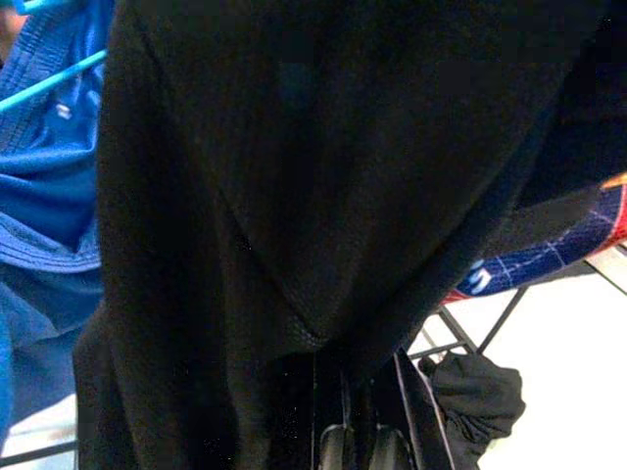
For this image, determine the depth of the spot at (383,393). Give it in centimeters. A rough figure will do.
7

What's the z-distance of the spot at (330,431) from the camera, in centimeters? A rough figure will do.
7

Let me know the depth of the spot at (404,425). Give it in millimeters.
67

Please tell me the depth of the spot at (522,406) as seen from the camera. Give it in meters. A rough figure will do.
0.85

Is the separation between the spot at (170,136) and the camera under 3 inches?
yes

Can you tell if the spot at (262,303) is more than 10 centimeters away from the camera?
no

